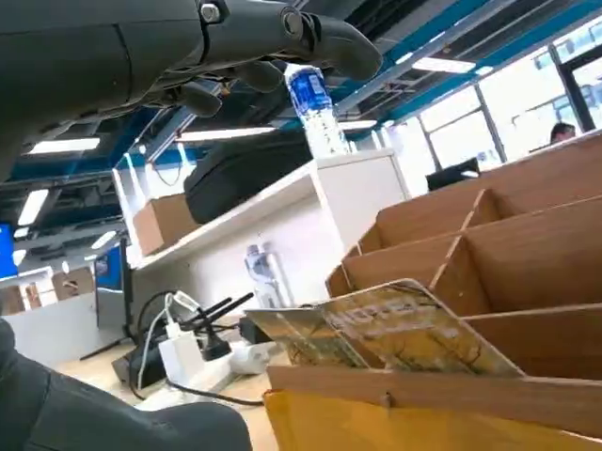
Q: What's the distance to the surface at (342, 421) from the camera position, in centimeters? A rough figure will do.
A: 21 centimeters.
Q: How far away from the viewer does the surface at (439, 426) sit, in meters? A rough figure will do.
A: 0.17 meters.
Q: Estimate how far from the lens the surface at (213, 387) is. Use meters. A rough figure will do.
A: 0.45 meters.
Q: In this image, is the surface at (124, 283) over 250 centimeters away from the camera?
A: No.
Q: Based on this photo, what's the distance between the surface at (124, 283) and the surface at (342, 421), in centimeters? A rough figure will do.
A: 139 centimeters.
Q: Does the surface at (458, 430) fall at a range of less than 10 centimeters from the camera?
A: No.
